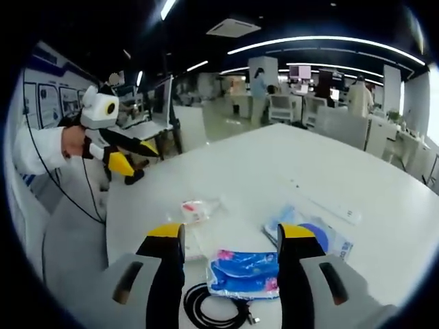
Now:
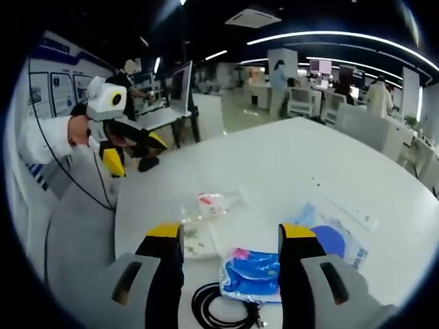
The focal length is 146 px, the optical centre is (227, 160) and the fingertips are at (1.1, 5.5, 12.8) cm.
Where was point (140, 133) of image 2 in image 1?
[132, 141]
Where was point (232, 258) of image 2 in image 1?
[217, 258]
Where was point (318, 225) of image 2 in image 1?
[299, 223]
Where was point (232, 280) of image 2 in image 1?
[219, 280]
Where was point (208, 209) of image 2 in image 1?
[192, 215]
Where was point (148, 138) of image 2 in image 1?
[140, 146]
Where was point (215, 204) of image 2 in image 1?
[198, 211]
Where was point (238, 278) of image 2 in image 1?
[224, 277]
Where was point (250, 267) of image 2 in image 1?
[235, 266]
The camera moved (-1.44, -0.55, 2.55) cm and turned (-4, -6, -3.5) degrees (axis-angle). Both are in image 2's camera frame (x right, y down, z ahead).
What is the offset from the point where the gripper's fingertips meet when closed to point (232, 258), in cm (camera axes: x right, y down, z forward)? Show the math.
Same point in image 1: (217, 258)
Lens distortion: too large to triangulate
Depth by eye ~ 22.1 cm
Right of the camera ~ 0.9 cm
Down from the camera ~ 17.9 cm
From the fingertips = (right, down, depth) - fingertips = (0.9, 17.9, 22.1) - (1.1, 5.5, 12.8) = (-0.2, 12.4, 9.3) cm
Would closing now pinch that exact spot? no
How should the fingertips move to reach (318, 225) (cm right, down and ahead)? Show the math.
Same point in image 1: (299, 223)
Lens distortion: too large to triangulate
Depth by eye ~ 25.6 cm
Right of the camera ~ 20.6 cm
Down from the camera ~ 14.9 cm
From the fingertips = (right, down, depth) - fingertips = (20.6, 14.9, 25.6) - (1.1, 5.5, 12.8) = (19.5, 9.4, 12.8) cm
Would closing now pinch that exact spot? no
